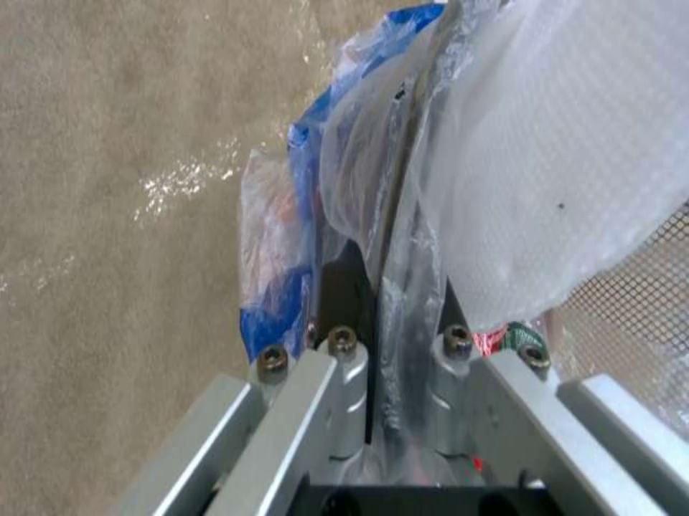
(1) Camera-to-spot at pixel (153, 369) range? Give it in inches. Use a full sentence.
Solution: Judging by eye, the spot at pixel (153, 369) is 17 inches from the camera.
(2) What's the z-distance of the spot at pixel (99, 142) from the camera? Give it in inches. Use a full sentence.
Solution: The camera depth at the spot at pixel (99, 142) is 17 inches.
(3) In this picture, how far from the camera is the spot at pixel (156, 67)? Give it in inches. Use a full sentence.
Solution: The distance from the camera to the spot at pixel (156, 67) is 18 inches.
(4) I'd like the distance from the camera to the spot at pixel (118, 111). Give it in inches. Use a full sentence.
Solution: Relative to the camera, the spot at pixel (118, 111) sits at a depth of 17 inches.
